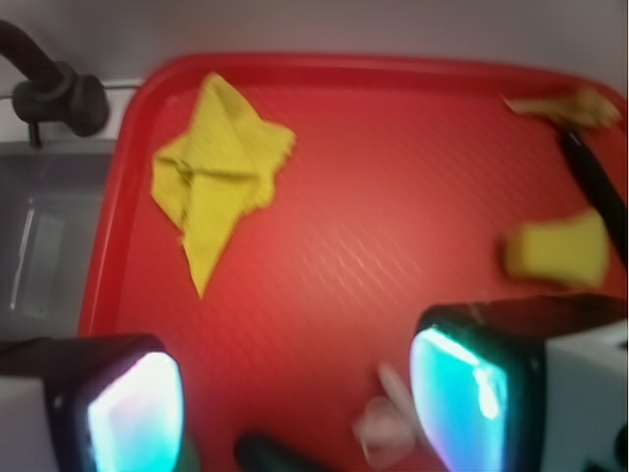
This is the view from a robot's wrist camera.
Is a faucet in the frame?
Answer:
yes
